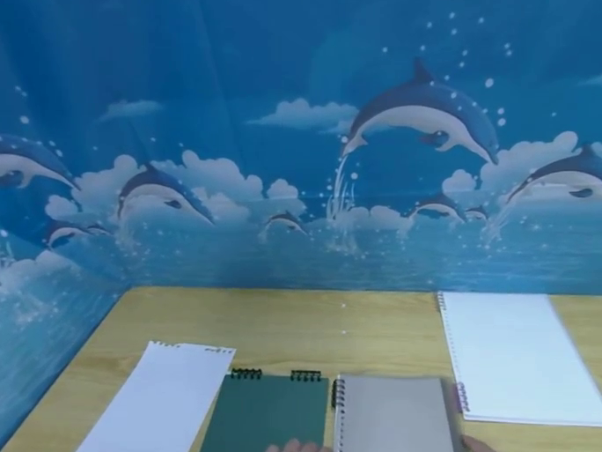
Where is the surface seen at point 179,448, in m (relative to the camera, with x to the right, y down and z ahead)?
(-0.150, 0.303, 0.504)

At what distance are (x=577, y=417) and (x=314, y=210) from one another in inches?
17.92

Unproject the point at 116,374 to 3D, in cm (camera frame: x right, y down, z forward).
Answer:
(-27.5, 24.6, 62.7)

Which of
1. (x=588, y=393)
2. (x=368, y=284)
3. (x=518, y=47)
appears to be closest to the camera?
(x=518, y=47)

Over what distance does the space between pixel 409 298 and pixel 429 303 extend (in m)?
0.037

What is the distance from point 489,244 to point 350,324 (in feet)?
0.852

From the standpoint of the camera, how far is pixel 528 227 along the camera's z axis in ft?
1.975

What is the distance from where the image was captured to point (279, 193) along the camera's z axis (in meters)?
0.608

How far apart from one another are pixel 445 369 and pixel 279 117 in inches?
17.20

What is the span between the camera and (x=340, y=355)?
1.985 ft

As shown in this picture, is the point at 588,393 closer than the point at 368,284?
Yes

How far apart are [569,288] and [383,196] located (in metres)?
0.385

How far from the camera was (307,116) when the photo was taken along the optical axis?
1.722 ft

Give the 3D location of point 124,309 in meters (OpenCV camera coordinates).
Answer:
(-0.313, 0.164, 0.751)

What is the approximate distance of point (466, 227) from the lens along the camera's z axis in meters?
0.613

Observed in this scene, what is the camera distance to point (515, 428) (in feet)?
1.557

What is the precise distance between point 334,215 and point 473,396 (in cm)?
33.4

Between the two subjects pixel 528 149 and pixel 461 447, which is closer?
pixel 461 447

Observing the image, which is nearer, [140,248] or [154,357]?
[154,357]

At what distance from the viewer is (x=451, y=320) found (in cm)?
64.9

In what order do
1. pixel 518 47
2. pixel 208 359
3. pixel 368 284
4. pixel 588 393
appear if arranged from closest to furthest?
pixel 518 47 → pixel 588 393 → pixel 208 359 → pixel 368 284

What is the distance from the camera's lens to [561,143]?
514 millimetres

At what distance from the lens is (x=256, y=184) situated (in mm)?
603
